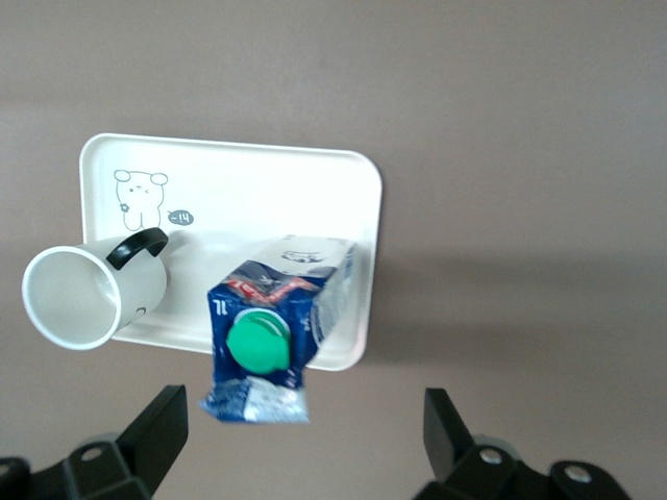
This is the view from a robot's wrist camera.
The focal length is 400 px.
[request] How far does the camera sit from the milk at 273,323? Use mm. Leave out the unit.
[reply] 218
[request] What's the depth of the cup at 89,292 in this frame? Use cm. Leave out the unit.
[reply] 41.1
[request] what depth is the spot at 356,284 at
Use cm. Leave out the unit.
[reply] 39.5
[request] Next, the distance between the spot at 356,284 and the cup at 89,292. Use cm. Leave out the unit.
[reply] 27.5
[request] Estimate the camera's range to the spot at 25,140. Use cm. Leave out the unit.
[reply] 43.2
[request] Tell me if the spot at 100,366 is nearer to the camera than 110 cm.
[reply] yes
